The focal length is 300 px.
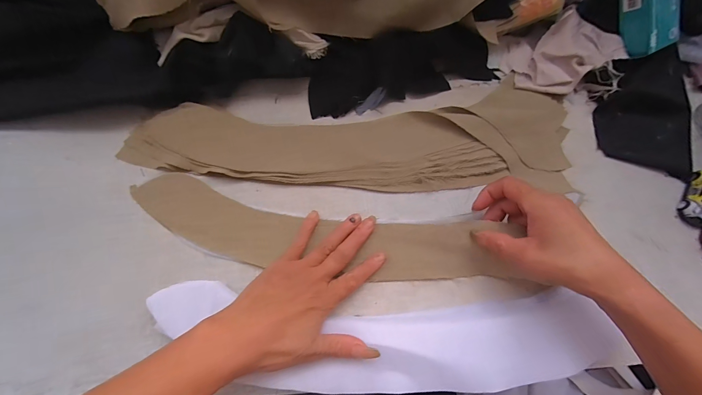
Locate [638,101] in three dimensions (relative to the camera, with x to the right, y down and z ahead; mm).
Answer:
(347, -116, 367)

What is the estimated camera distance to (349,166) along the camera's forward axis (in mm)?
331

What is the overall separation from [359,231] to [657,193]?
343 mm

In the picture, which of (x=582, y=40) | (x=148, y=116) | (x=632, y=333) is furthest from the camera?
(x=582, y=40)

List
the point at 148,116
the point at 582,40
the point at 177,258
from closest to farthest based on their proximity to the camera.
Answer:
the point at 177,258 < the point at 148,116 < the point at 582,40

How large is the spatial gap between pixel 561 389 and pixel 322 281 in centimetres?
68.3

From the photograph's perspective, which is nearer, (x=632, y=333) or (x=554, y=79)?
(x=632, y=333)

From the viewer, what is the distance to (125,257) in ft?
1.015

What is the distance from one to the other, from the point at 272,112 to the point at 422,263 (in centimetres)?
24.0

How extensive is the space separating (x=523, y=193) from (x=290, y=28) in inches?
11.00

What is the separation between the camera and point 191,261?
30.8 cm

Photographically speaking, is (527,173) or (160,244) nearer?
(160,244)

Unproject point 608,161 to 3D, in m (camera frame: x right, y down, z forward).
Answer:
(0.297, -0.042, 0.351)

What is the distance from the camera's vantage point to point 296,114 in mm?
357

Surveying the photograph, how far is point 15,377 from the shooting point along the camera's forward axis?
27.5 cm

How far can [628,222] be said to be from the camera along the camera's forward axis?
0.338 meters

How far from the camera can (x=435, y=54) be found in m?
0.361

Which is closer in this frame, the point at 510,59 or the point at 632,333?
the point at 632,333

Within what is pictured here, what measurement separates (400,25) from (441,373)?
34.9 cm

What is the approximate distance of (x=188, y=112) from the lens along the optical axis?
13.34 inches

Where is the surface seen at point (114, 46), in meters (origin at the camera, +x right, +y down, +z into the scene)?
(-0.273, -0.174, 0.351)

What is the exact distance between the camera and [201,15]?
0.318 meters

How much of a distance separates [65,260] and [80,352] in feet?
0.299
